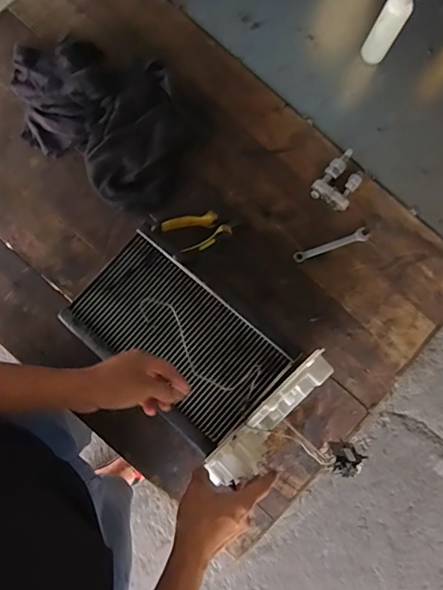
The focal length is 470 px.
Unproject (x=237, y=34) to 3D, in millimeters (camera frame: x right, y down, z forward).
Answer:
(25, -435, 835)

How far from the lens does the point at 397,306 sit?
76.7 centimetres

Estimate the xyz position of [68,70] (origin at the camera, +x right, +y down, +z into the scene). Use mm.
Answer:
(-229, -333, 727)

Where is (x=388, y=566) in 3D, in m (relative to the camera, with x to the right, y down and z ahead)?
(0.511, 0.829, 1.379)

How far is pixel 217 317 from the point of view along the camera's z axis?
67.4 centimetres

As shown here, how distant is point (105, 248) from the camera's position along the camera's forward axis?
744mm

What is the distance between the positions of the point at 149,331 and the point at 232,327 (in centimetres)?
12.1

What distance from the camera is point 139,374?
0.53 metres

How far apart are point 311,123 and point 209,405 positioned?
0.50 meters

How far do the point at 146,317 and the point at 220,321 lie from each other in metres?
0.11

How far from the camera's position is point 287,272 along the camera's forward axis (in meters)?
0.76

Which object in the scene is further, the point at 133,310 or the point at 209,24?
the point at 209,24

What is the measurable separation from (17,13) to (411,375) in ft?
4.56

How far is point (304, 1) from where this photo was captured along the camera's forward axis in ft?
2.79

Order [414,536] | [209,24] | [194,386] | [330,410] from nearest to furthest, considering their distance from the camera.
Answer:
1. [194,386]
2. [330,410]
3. [209,24]
4. [414,536]

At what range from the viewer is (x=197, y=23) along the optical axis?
0.82 meters

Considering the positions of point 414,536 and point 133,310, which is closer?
point 133,310

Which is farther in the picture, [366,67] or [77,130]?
[366,67]

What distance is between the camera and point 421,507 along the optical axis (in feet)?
4.69

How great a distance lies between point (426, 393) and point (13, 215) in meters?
1.32

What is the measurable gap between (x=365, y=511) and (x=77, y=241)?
3.932 ft

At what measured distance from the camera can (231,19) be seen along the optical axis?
837 millimetres

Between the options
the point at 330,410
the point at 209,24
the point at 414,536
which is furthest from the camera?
the point at 414,536
